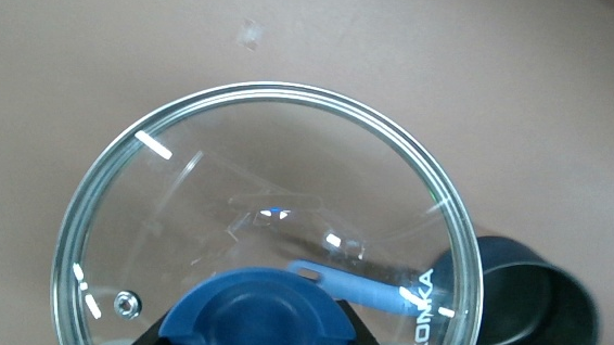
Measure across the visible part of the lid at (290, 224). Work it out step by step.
Real size ≈ 16.3 cm
Endpoints: (64, 221), (471, 228)
Apparent size = √((471 - 64)² + (228 - 221)²) = 407 px
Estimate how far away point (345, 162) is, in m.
0.449
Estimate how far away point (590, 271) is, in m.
0.509
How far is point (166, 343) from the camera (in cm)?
12.2
